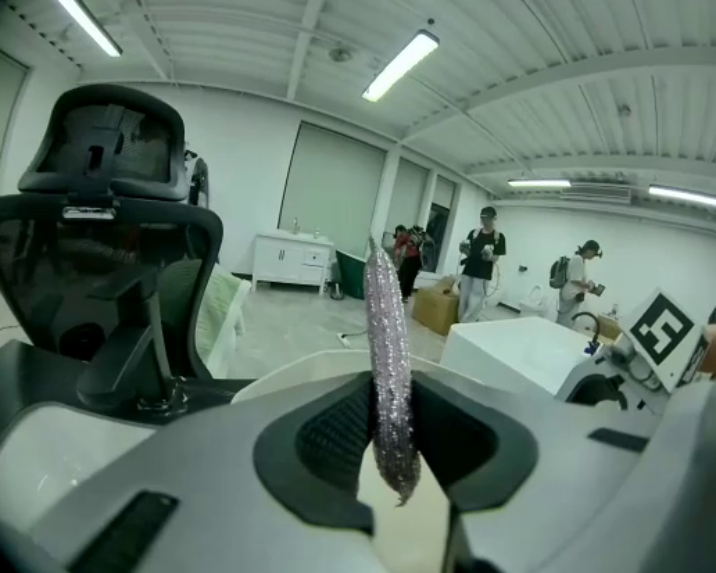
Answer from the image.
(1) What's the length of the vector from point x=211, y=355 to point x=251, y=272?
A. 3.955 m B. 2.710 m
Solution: B. 2.710 m
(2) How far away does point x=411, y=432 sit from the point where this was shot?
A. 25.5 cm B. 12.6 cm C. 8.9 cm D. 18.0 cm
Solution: C. 8.9 cm
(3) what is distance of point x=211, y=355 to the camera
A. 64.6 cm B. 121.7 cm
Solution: A. 64.6 cm
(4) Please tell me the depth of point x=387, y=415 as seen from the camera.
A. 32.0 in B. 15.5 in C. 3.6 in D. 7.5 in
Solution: C. 3.6 in
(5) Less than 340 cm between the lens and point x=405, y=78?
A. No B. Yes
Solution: B. Yes
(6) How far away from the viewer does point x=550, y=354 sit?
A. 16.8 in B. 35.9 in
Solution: B. 35.9 in
